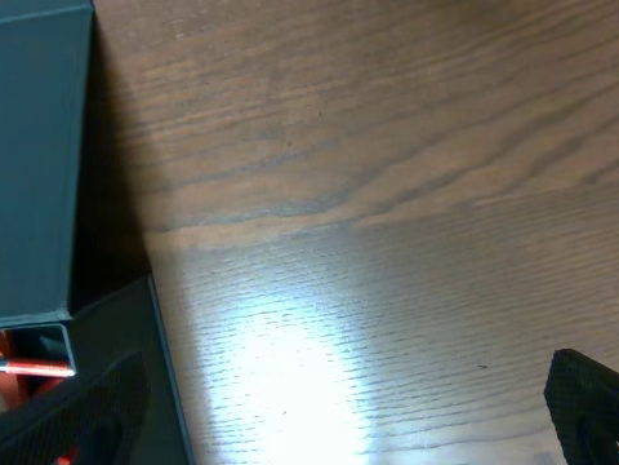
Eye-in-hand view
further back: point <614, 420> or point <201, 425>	point <201, 425>
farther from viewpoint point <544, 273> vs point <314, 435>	point <314, 435>
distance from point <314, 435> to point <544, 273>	7.6 inches
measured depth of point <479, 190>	9.9 inches
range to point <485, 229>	10.1 inches
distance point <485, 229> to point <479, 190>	1.0 inches
